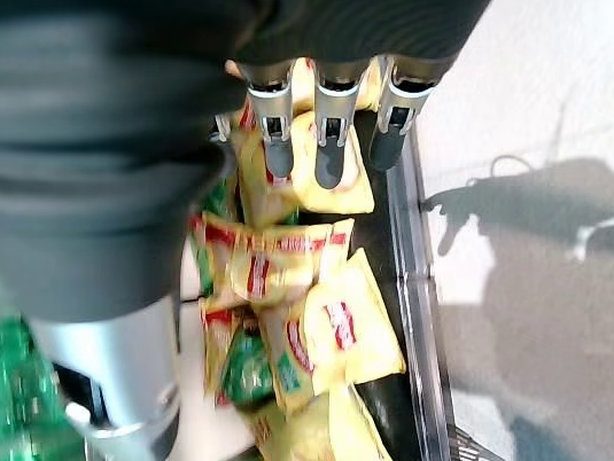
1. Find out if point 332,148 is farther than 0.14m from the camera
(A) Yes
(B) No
A
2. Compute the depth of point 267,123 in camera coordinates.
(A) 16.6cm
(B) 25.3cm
A
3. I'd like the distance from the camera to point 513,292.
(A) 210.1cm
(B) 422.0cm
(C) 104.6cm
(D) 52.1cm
D
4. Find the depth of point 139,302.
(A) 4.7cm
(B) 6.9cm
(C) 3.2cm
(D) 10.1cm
B
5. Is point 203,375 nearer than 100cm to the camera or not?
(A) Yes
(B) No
A
